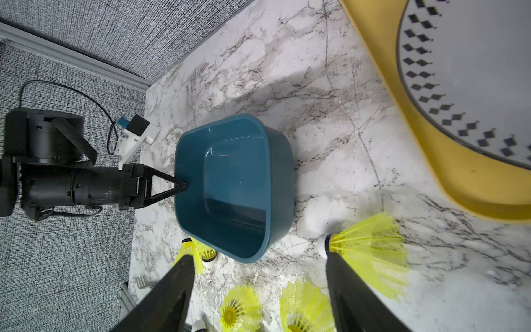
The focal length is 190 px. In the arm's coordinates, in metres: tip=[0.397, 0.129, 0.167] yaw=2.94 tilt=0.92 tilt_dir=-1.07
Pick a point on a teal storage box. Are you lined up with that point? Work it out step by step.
Teal storage box: pixel (235, 166)
Where the gripper would land if it went straight down: (340, 233)
Offset right in the image ≈ -0.183 m
Offset up in the image ≈ 0.085 m
Image right, in the arm's axes = (cos(yaw), sin(yaw)) = (cos(2.94), sin(2.94)) = (-0.980, 0.200)
Image up, in the arm's axes = (-sin(yaw), cos(yaw)) = (-0.200, -0.980)
Move = offset right × image right + offset up × image up = -0.183 × (-0.980, 0.200) + 0.085 × (-0.200, -0.980) = (0.162, -0.120) m
Target = tip + move = (0.397, 0.129) + (0.162, -0.120) = (0.559, 0.009) m
Length of the move = √(0.162² + (-0.120)²) = 0.202 m
Lined up (within 0.02 m)? 0.202 ≥ 0.02, so no
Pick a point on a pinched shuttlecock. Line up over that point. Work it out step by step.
Pinched shuttlecock: pixel (240, 318)
Where the gripper would land if it went straight down: (340, 233)
Offset right in the image ≈ -0.156 m
Offset up in the image ≈ -0.132 m
Image right, in the arm's axes = (cos(yaw), sin(yaw)) = (cos(2.94), sin(2.94)) = (-0.980, 0.200)
Image up, in the arm's axes = (-sin(yaw), cos(yaw)) = (-0.200, -0.980)
Move = offset right × image right + offset up × image up = -0.156 × (-0.980, 0.200) + (-0.132) × (-0.200, -0.980) = (0.179, 0.098) m
Target = tip + move = (0.397, 0.129) + (0.179, 0.098) = (0.576, 0.227) m
Length of the move = √(0.179² + 0.098²) = 0.204 m
Lined up before the move (within 0.02 m)? 0.204 ≥ 0.02, so no
